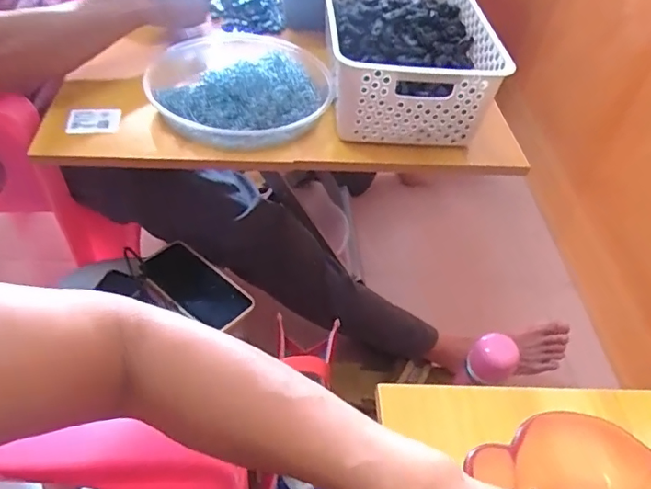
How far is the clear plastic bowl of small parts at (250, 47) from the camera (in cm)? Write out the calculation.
Edges: (144, 90), (333, 90)
Physical size ≈ 24.7 cm
Size in the image = 333 - 144 = 189 px
Focal length ≈ 530 px
Depth = focal length × physical size / size in the image = 530 × 24.7 / 189 = 69.3 cm
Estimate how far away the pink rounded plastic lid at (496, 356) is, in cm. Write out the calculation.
Edges: (466, 359), (519, 359)
Physical size ≈ 7.5 cm
Size in the image = 519 - 466 = 53 px
Depth = focal length × physical size / size in the image = 530 × 7.5 / 53 = 75.0 cm
